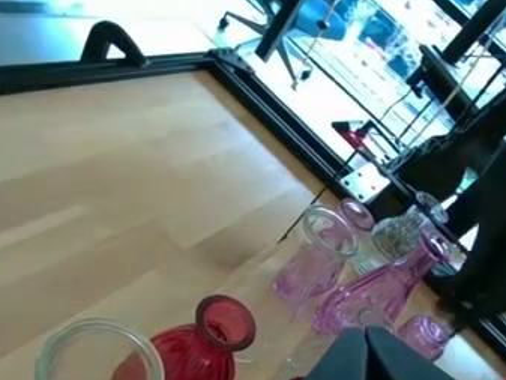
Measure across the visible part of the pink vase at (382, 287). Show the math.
Real size: about 4.9 cm
Edges: (371, 270), (399, 313)
Size in the image = sqrt((399 - 371)^2 + (313 - 270)^2) = 51 px
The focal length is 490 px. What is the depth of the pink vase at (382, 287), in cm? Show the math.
Distance from the camera = focal length * real size / size in the image = 490 * 4.9 / 51 = 47.1 cm
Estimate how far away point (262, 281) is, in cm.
51.6
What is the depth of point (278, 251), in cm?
58.6
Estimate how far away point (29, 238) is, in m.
0.409
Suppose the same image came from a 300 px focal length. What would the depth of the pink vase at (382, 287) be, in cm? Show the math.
Distance from the camera = focal length * real size / size in the image = 300 * 4.9 / 51 = 28.8 cm
